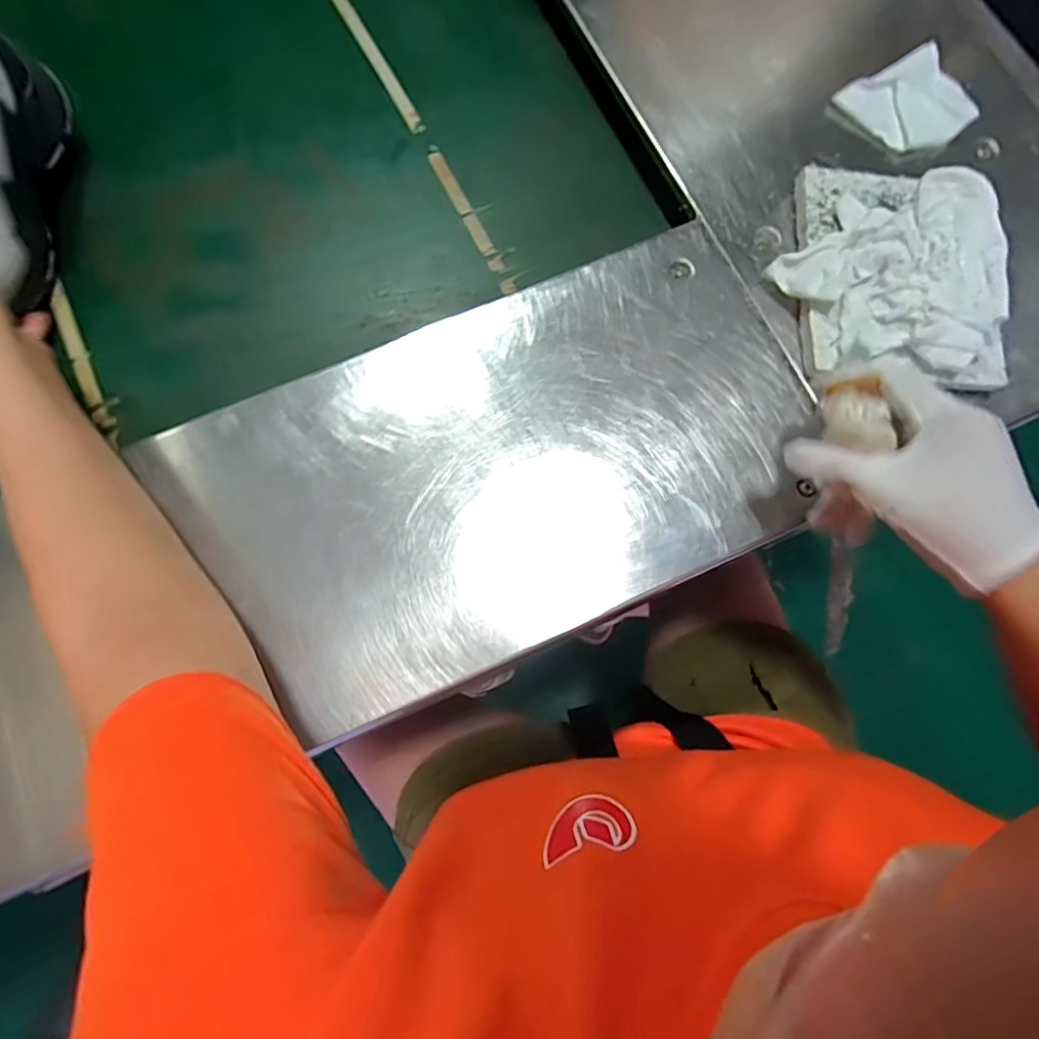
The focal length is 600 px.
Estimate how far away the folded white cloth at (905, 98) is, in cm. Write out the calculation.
Edges: (836, 114), (937, 47)
True span ~ 9.4 cm
Span in pixels = sqrt((937 - 836)**2 + (114 - 47)**2) = 121 px
Distance from the camera = focal length * true span / span in pixels = 600 * 9.4 / 121 = 46.6 cm
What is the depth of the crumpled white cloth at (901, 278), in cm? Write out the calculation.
Edges: (764, 275), (1007, 275)
True span ~ 16.8 cm
Span in pixels = 1007 - 764 = 243 px
Distance from the camera = focal length * true span / span in pixels = 600 * 16.8 / 243 = 41.5 cm
